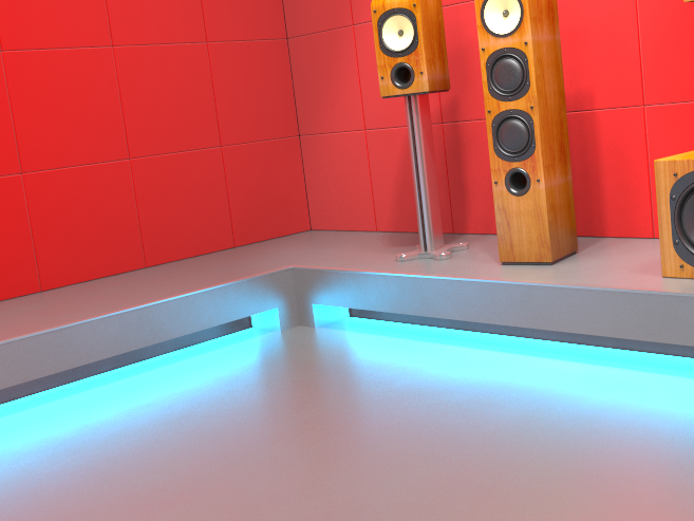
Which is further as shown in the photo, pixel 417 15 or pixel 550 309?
pixel 417 15

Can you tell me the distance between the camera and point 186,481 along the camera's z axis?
2.36 meters

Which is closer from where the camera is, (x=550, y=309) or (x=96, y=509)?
(x=96, y=509)

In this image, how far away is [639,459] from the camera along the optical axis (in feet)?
7.00

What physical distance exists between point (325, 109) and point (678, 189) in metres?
2.32

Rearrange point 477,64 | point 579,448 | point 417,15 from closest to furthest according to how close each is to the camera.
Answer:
point 579,448 < point 417,15 < point 477,64

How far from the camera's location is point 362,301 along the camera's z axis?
11.8ft

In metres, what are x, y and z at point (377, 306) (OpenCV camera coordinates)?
(0.12, 0.17, 3.53)

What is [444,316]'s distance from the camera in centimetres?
329

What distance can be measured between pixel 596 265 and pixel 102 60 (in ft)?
7.66

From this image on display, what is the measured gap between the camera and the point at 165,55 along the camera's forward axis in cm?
434

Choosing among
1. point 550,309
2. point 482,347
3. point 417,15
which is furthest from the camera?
point 417,15

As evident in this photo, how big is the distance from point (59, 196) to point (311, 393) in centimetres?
169

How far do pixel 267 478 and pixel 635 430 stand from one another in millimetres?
914

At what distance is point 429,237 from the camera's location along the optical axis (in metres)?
3.67

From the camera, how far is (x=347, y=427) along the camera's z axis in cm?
260

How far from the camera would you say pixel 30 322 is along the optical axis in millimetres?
3336

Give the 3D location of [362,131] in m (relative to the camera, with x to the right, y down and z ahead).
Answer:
(0.08, -0.63, 4.54)

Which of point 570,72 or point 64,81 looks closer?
point 570,72

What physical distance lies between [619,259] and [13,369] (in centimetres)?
205

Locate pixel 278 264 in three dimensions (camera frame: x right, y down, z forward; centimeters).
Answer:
(-29, 2, 396)

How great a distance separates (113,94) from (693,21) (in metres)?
2.44

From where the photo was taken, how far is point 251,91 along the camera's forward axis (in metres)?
4.68
